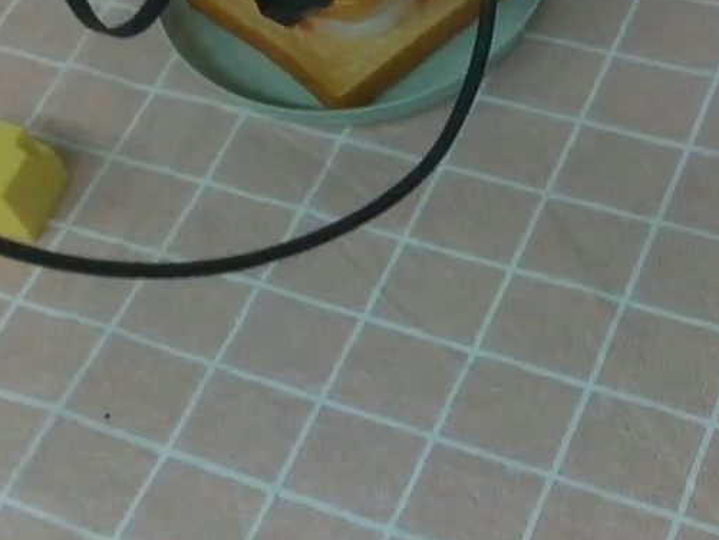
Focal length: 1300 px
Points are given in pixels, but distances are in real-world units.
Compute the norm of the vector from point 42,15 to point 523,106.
Estimated: 244 millimetres.
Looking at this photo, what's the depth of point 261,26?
About 598 millimetres from the camera.
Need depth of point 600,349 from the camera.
The depth is 498 millimetres.
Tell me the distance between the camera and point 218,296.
Maybe 542 millimetres.
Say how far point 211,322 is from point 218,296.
Just about 12 millimetres.
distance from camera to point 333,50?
About 582 millimetres.
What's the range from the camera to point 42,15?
Estimated at 650 millimetres.
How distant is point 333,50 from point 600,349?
They're about 185 millimetres apart.
